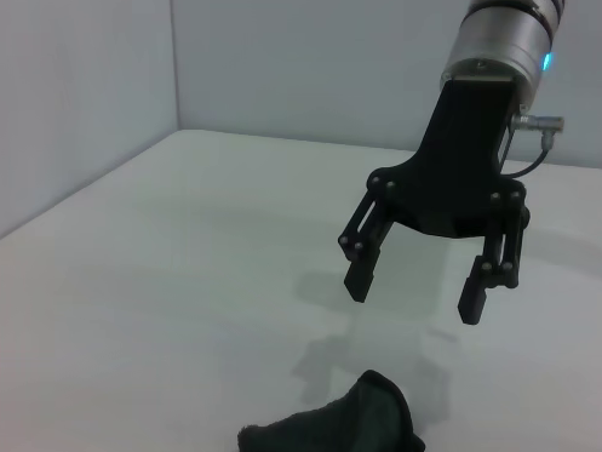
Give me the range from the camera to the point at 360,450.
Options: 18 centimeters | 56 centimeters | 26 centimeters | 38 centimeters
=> 38 centimeters
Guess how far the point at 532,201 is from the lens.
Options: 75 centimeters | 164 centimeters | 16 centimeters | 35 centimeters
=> 75 centimeters
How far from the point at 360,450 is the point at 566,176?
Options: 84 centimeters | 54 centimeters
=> 54 centimeters
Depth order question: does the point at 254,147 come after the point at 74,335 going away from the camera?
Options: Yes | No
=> Yes
